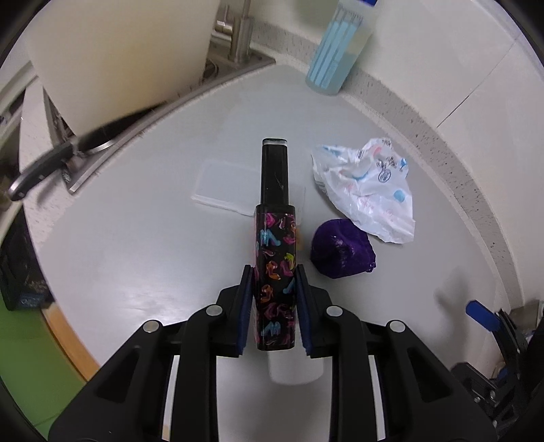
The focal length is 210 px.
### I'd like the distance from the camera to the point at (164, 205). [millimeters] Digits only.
187

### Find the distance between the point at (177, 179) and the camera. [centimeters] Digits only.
20

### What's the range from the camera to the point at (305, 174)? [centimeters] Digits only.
23

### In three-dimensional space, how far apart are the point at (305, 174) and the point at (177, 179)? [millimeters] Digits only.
141

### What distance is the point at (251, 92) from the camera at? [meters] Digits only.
0.27

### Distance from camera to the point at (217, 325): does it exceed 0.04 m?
Yes.

